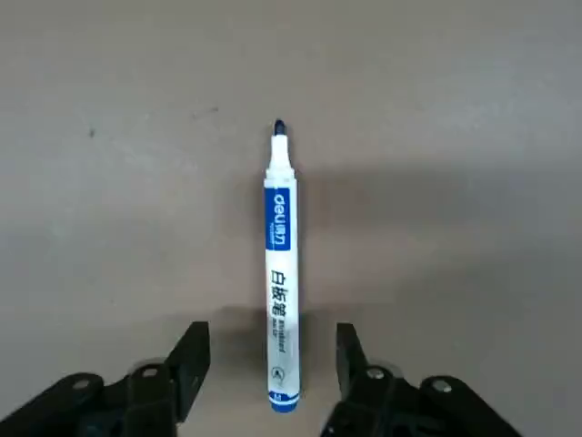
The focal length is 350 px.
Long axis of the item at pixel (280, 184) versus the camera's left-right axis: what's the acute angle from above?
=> about 89 deg
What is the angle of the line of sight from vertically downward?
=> about 5 deg
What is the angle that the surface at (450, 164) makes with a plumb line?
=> about 90 deg
